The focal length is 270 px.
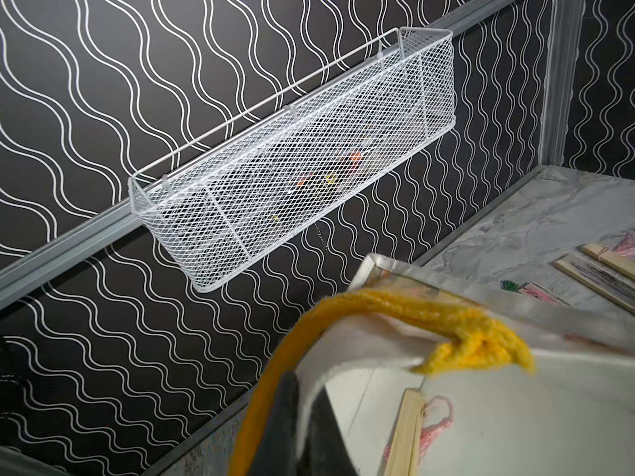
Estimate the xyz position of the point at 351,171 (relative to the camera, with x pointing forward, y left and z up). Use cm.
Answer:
(30.4, -3.7, 7.2)

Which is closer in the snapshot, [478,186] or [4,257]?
[4,257]

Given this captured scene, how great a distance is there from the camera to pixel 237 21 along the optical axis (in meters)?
0.31

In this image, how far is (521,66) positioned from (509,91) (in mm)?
43

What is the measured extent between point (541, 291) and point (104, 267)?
664 mm

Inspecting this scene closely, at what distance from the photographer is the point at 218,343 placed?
474mm

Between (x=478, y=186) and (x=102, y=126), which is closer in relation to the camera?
(x=102, y=126)

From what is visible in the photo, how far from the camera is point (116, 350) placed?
1.305 feet

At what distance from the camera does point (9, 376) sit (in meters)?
0.33

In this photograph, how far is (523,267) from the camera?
1.647 feet

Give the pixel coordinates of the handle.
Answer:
[405,309]

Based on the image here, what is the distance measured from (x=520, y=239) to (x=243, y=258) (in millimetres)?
545

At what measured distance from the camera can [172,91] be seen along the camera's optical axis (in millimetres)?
312

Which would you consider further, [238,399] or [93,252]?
[238,399]

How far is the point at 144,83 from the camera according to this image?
29.8 centimetres

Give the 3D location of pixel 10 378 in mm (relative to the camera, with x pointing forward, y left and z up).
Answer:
(332, 396, -170)

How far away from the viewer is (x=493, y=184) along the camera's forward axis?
62.7 centimetres

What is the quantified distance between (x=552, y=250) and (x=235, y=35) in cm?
61.7
